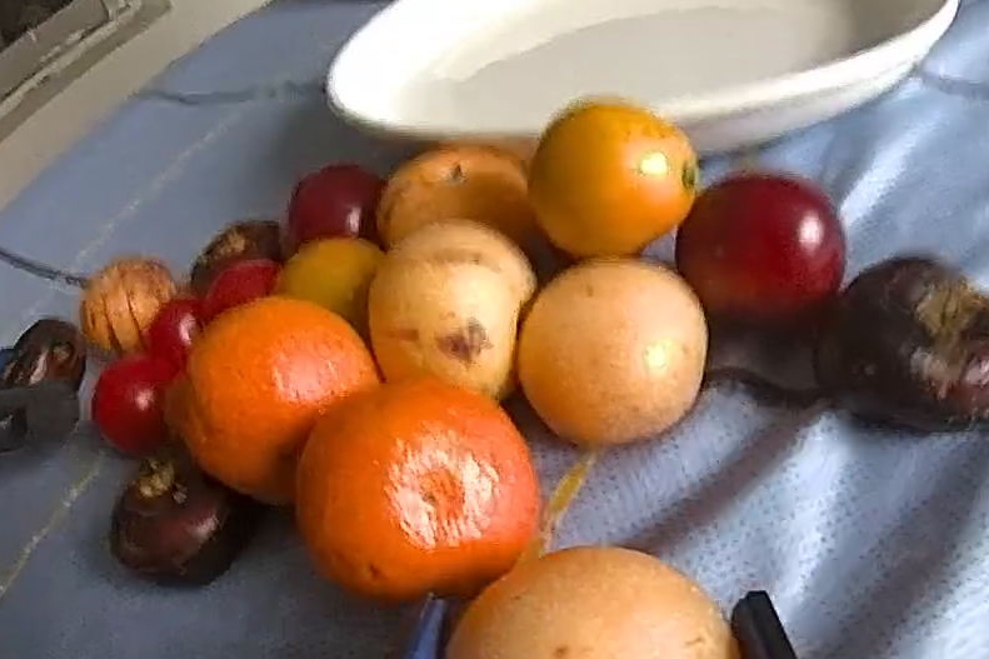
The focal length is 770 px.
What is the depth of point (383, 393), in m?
0.14
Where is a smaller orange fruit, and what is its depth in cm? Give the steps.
Pixel: (609, 173)
Endpoints: (529, 179), (697, 179)
Apparent size = 697 - 529 = 168 px
Real size ~ 3.7 cm
Depth = focal length * real size / apparent size = 770 * 3.7 / 168 = 17.0 cm
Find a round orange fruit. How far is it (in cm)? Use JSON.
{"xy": [414, 488], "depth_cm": 13.0}
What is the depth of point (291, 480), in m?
0.15
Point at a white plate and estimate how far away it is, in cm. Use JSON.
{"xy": [748, 25], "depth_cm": 29.2}
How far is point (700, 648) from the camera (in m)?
0.10
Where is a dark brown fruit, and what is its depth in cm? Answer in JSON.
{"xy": [914, 348], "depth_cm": 14.5}
